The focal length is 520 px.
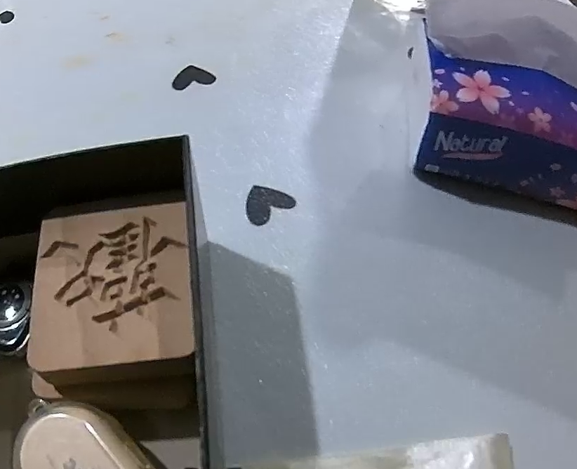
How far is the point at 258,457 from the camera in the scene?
188 mm

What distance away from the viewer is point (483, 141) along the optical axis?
9.51 inches

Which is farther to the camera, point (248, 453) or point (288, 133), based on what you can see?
point (288, 133)

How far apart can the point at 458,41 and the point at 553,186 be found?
8.7 centimetres

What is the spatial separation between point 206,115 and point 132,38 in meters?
0.11

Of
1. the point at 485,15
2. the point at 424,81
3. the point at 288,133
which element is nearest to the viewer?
the point at 485,15

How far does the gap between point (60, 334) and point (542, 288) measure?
0.22 meters

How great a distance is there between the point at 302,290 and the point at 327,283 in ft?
0.04

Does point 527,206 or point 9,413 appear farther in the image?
point 527,206

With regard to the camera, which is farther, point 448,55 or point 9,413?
point 448,55

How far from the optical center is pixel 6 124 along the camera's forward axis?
30.5 centimetres

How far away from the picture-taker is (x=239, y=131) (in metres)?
0.29

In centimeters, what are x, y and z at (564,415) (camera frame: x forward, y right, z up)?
(20.2, 12.7, -7.3)

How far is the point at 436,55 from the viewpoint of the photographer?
25.0 cm

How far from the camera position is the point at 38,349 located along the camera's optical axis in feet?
0.55

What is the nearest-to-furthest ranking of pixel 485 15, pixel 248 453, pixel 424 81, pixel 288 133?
pixel 248 453
pixel 485 15
pixel 424 81
pixel 288 133

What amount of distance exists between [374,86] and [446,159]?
88 millimetres

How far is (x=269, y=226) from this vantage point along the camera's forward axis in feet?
0.83

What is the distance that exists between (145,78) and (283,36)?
10.0 cm

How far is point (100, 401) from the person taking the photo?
0.583 feet

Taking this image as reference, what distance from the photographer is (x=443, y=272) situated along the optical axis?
0.793ft

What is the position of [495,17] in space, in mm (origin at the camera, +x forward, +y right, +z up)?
(231, 103, 112)

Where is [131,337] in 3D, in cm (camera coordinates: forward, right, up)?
(17.2, -5.4, -3.5)
